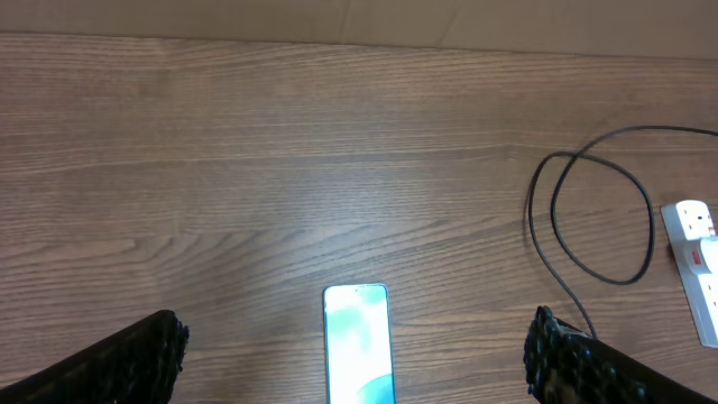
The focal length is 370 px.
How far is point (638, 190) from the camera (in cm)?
55.7
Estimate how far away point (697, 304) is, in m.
0.52
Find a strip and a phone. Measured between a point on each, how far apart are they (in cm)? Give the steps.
Strip: at (695, 291), depth ~ 52.1 cm
Phone: at (359, 348), depth ~ 41.9 cm
Offset across the image ~ 48.6 cm
Depth offset = 52.1 - 41.9 = 10.2 cm
Straight-line distance = sqrt(offset across the image**2 + depth offset**2) = sqrt(48.6**2 + 10.2**2) = 49.7 cm
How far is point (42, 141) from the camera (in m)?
0.41
